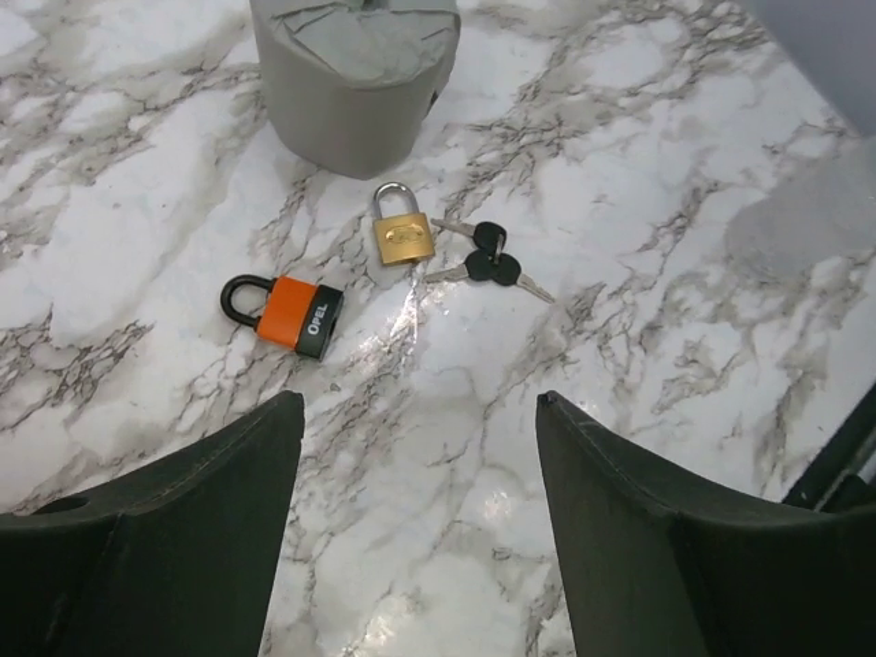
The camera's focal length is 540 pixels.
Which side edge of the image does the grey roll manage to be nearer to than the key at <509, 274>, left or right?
left
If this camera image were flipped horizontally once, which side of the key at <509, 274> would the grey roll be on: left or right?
right
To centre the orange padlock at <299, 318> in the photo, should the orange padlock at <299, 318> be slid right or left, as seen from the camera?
right
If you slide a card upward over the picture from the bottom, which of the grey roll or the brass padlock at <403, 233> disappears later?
the grey roll
